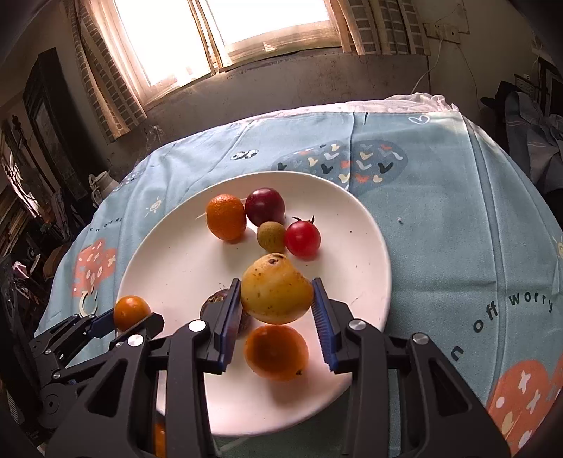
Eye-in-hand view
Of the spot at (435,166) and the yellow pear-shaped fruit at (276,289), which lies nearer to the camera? It looks like the yellow pear-shaped fruit at (276,289) is nearer.
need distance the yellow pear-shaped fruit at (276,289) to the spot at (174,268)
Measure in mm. 168 mm or so.
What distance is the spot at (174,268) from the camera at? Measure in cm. Roughly 22.0 cm.
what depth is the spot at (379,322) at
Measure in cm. I'd say 10.7 cm.
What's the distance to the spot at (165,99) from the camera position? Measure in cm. It's roughly 85.2 cm from the lens.
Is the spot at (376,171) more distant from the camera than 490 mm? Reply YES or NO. NO
